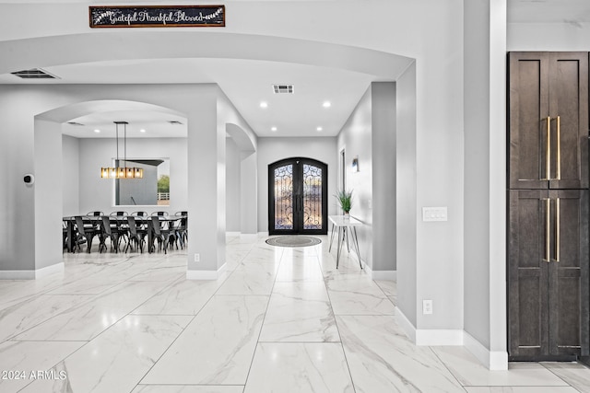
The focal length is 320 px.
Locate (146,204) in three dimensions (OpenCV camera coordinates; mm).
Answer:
(-4798, 267, 10242)

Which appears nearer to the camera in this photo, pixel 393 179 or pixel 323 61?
pixel 323 61

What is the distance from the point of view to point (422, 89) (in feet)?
9.35

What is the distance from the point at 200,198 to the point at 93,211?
711 centimetres

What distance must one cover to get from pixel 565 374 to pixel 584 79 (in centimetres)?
226

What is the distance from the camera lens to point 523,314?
247 centimetres

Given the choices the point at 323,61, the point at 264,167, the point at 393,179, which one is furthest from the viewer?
the point at 264,167

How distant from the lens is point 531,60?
246cm

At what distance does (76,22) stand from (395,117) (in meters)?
4.23

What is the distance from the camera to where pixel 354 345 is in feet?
9.29

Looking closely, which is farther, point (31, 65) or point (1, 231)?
point (1, 231)

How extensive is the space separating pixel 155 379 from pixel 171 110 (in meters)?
4.05

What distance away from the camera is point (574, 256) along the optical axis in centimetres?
248

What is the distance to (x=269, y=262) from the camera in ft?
20.6

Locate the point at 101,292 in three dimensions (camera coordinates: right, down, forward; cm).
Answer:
(-270, 134, 445)

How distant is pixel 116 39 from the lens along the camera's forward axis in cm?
296

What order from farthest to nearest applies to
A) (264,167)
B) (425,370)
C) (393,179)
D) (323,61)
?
(264,167)
(393,179)
(323,61)
(425,370)

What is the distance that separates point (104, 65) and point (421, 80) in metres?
4.12

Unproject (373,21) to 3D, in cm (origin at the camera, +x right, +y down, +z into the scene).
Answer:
(71, -157, 285)

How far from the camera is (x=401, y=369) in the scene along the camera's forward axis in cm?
245

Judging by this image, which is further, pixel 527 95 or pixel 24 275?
pixel 24 275

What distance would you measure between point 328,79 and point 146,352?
430 cm

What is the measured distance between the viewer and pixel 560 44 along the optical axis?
2.79m
